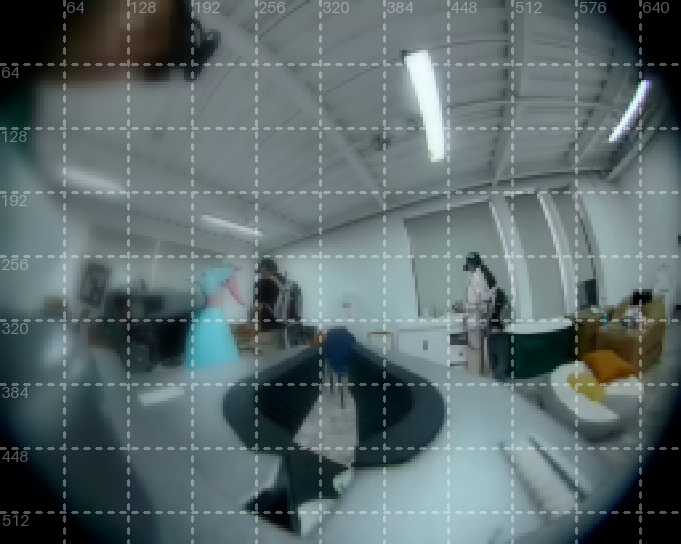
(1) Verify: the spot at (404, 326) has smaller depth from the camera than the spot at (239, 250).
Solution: yes
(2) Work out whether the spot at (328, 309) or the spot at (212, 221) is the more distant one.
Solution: I'd go with the spot at (328, 309).
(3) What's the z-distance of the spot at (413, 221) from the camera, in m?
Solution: The spot at (413, 221) sits about 2.6 m away.
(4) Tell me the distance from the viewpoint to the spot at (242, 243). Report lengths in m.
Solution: 4.2 m.
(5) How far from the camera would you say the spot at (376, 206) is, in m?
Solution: It's 2.7 m away.
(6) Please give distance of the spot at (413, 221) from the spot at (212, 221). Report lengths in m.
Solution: Straight line: 3.4 m.
